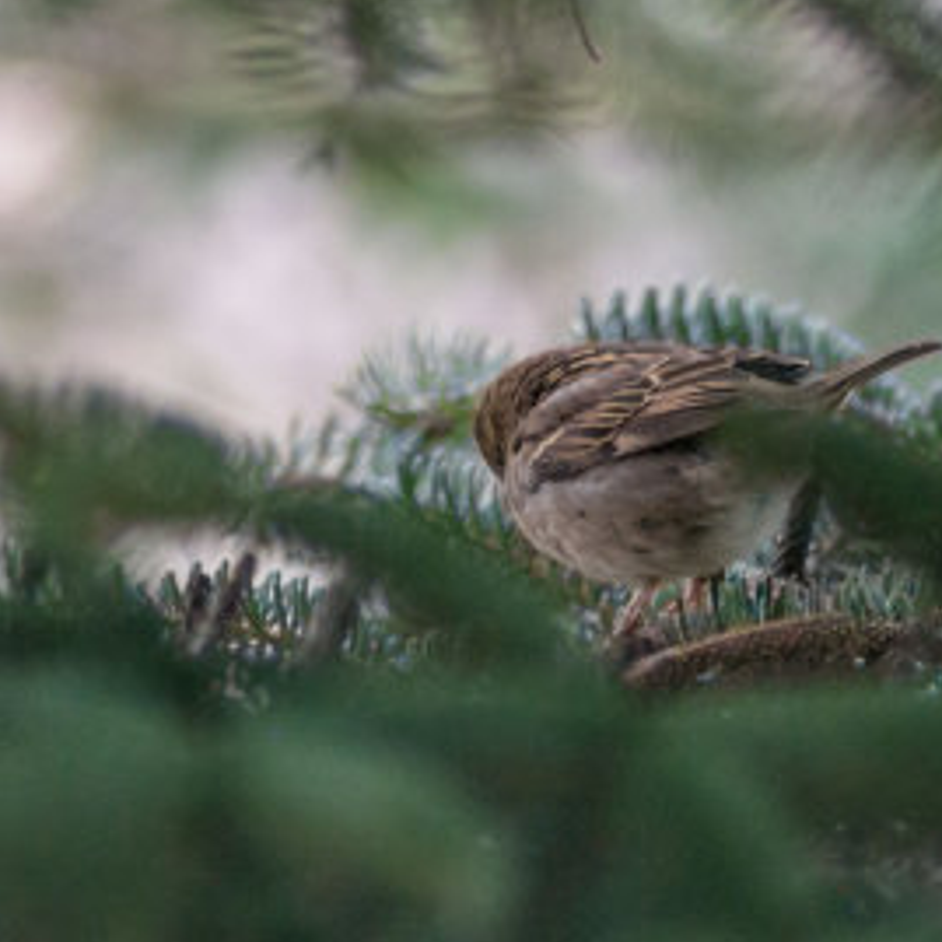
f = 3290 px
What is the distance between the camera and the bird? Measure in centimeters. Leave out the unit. 97.9
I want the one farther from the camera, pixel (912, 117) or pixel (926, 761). pixel (912, 117)
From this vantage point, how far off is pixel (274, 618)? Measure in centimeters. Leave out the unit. 74.7
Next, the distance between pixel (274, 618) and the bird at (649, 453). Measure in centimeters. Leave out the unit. 25.1
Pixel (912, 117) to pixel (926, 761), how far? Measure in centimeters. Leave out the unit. 21.4
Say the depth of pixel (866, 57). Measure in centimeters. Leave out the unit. 70.2
